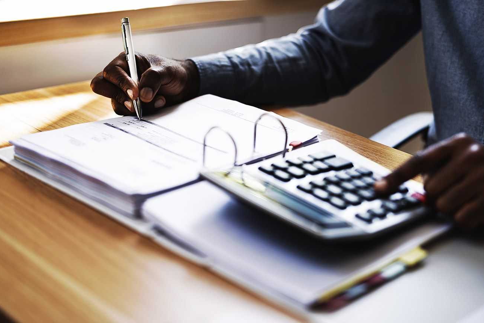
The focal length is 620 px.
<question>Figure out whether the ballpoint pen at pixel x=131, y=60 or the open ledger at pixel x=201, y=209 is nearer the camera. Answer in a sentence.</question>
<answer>The open ledger sits closer.</answer>
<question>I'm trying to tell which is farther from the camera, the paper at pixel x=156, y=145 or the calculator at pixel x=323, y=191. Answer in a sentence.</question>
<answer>That would be the paper.</answer>
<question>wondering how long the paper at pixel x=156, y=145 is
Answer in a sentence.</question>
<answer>It measures roughly 31.3 cm.</answer>
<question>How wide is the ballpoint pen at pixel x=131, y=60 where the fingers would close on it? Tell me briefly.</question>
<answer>Somewhere near 1.1 cm.</answer>
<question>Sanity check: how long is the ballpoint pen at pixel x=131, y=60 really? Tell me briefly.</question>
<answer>Around 12.3 cm, longest side.</answer>
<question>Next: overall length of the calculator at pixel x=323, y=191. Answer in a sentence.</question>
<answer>It comes to about 20.5 cm.</answer>
